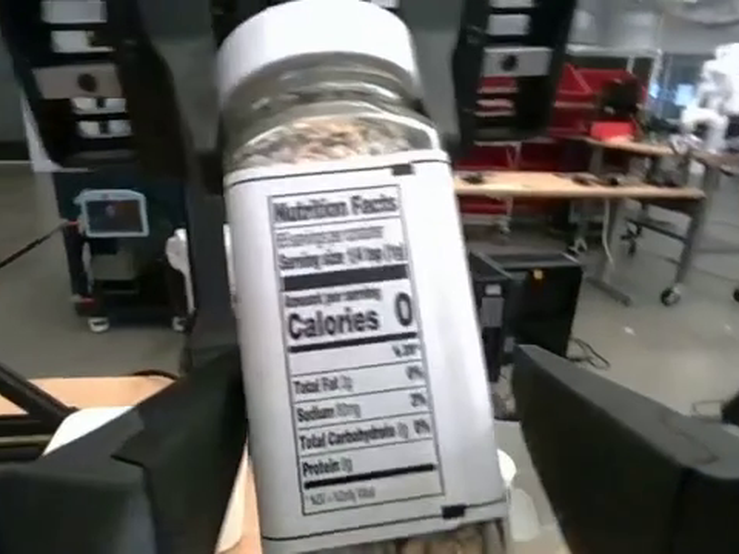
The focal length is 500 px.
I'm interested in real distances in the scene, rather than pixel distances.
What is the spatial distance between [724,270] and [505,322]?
99.99 inches

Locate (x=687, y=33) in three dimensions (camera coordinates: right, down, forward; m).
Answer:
(2.613, -2.015, 4.258)

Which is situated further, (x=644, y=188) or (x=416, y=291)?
(x=644, y=188)

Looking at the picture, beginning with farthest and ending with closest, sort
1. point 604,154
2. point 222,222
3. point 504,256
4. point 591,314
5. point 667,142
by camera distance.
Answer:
1. point 604,154
2. point 667,142
3. point 591,314
4. point 504,256
5. point 222,222

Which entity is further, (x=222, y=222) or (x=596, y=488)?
(x=222, y=222)

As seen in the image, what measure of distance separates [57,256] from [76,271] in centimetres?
129.9

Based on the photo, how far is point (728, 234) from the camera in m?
3.649

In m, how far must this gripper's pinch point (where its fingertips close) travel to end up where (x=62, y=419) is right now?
0.574

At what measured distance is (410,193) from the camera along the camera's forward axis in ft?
0.301

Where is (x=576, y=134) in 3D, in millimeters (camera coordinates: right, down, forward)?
(1663, -1151, 4123)

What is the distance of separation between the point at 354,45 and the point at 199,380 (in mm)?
71

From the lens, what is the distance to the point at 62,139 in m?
0.162

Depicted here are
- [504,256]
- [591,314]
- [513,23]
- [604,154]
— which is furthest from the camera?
[604,154]

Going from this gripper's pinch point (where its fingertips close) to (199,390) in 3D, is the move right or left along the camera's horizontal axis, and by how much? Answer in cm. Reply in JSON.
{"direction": "left", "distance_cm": 3.1}

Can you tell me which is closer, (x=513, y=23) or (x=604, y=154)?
(x=513, y=23)

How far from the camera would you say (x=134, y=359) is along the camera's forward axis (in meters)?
2.337

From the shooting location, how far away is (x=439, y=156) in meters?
0.095

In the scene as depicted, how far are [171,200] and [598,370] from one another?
2357 mm

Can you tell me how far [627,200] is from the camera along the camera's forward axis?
3.738m

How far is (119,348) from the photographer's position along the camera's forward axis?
2419mm

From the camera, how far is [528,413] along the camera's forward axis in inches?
3.86

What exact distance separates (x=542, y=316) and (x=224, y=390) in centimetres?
269.0

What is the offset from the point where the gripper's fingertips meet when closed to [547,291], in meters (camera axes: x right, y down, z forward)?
(0.882, 0.055, 2.443)

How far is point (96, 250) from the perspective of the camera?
2.613 m

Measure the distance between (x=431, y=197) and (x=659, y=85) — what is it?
4.941m

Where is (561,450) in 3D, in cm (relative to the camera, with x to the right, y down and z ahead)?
(3.3, 3.0, 8.7)

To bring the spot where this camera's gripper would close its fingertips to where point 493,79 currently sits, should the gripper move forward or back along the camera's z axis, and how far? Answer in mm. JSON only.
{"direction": "forward", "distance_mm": 73}
